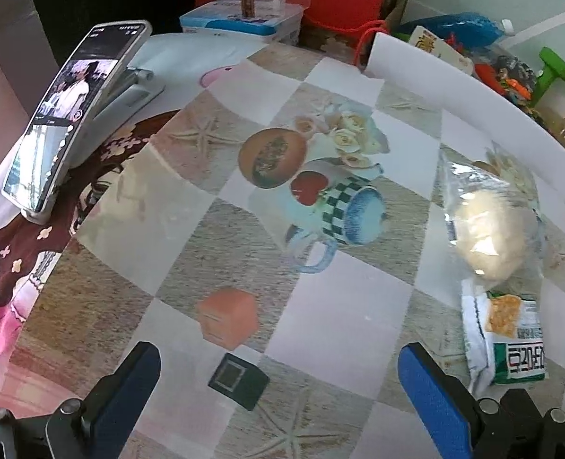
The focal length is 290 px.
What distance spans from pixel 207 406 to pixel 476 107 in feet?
1.16

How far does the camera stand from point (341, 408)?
119 mm

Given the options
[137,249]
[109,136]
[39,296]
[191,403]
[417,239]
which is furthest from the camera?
[109,136]

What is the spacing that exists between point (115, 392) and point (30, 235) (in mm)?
160

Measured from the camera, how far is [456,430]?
56 millimetres

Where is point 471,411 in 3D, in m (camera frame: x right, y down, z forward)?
(0.055, 0.050, 0.057)

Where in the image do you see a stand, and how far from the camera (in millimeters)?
(124, 105), 203 millimeters

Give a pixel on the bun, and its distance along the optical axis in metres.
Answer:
[491, 234], 0.126 metres

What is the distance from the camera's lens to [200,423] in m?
0.11

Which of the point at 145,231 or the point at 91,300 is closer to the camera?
the point at 91,300

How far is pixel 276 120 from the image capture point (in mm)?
200

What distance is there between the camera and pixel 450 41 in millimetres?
324

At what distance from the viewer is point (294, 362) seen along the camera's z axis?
12.8cm

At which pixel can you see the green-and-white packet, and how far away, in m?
[508, 340], 0.114 m

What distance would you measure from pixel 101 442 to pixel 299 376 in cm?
9.5

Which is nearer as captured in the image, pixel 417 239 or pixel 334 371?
pixel 334 371

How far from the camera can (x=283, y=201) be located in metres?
0.17

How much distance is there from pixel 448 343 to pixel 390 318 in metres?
0.04

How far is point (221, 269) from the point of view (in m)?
0.15

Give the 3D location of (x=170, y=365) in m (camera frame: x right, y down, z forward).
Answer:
(-0.054, 0.064, 0.121)
